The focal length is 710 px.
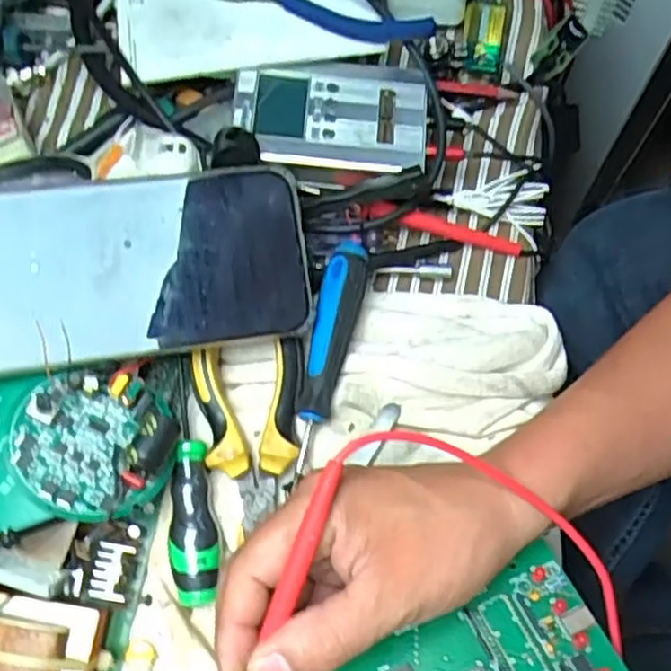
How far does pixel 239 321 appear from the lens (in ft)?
1.123

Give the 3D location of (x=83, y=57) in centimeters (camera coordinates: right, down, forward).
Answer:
(-13.6, -14.8, 42.0)

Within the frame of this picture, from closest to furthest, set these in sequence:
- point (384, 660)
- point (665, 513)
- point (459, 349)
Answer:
point (384, 660) < point (459, 349) < point (665, 513)

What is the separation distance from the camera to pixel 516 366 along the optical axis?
1.181 ft

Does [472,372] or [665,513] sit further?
[665,513]

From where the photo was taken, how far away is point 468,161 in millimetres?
416

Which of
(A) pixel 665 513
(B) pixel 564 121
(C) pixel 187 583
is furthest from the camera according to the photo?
(B) pixel 564 121

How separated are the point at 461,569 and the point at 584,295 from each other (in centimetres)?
21.7

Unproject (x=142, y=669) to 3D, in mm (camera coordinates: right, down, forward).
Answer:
(-93, 161, 329)

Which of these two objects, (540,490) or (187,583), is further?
(187,583)

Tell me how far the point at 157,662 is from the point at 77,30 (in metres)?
0.335

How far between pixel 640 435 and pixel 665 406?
0.064ft

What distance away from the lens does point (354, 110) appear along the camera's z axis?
0.395 m

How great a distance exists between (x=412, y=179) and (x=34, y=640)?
0.921 feet

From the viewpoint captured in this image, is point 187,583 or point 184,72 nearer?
point 187,583

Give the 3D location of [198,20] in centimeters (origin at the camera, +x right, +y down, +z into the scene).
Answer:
(-7.0, -16.2, 40.1)

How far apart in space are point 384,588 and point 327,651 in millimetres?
31

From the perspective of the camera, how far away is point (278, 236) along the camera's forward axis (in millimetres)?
345

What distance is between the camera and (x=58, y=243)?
323 millimetres

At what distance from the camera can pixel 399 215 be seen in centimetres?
39.3

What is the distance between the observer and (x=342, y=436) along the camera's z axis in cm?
35.5

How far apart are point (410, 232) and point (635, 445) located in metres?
0.172

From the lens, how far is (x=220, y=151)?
354 millimetres
